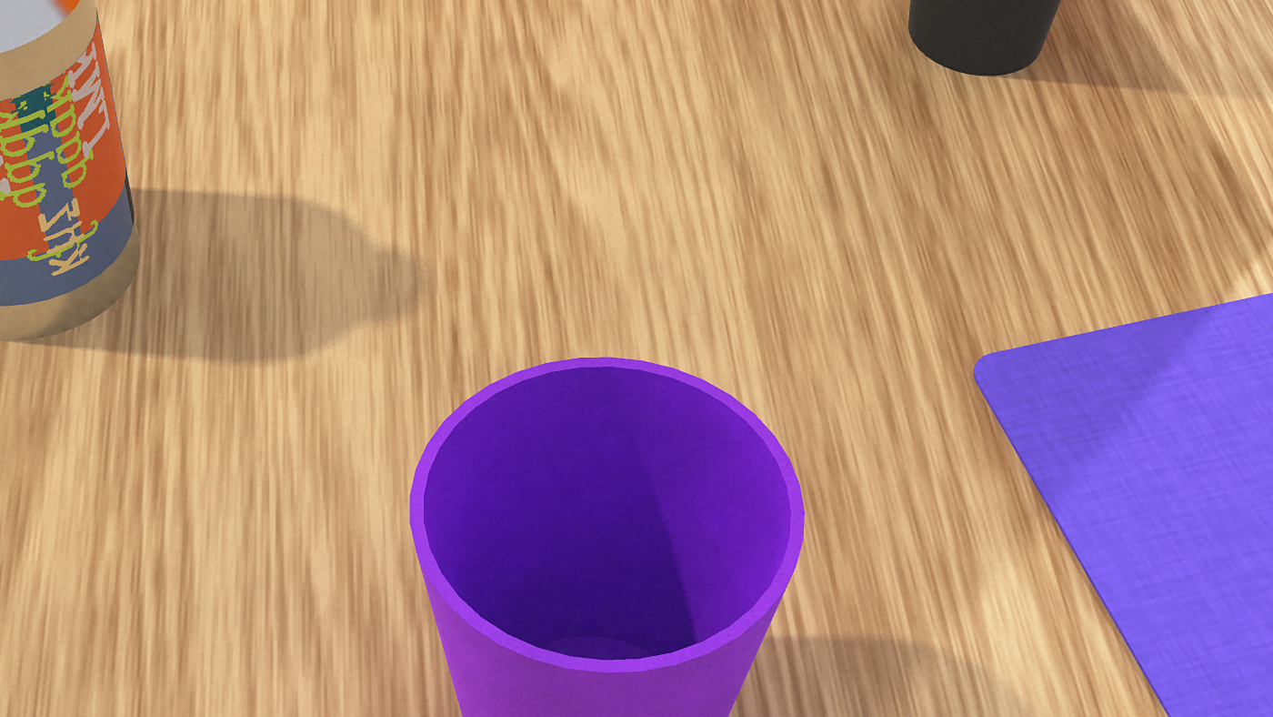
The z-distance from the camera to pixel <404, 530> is 0.534 metres.
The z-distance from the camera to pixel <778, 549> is 0.430 metres.
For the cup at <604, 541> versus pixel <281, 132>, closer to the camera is the cup at <604, 541>.
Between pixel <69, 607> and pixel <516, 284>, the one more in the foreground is pixel <69, 607>.
